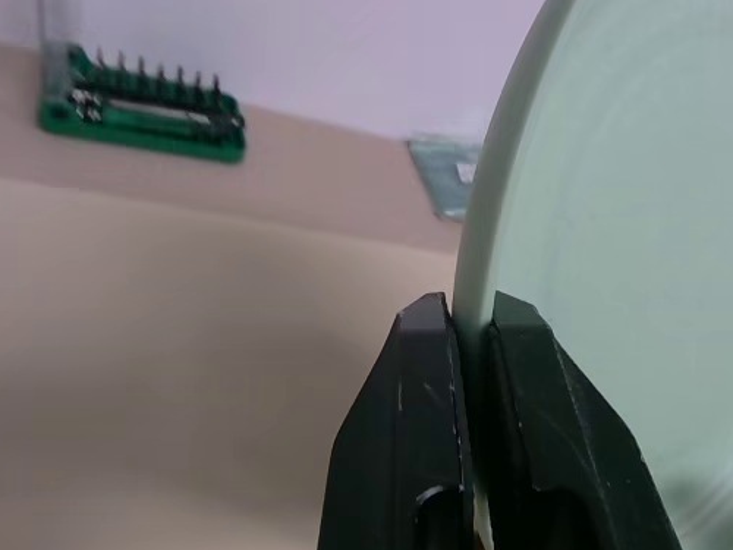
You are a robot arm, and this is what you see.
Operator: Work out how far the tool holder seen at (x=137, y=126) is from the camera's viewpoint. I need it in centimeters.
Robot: 47.2 cm
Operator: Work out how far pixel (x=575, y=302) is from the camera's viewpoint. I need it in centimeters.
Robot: 12.1 cm
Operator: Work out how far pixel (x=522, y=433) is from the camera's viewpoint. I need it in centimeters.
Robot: 6.4 cm
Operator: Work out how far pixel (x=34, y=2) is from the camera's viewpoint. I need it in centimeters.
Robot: 49.5 cm
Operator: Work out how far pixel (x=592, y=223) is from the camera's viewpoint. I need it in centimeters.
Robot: 12.0 cm
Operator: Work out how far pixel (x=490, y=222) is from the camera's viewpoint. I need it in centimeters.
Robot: 8.1 cm
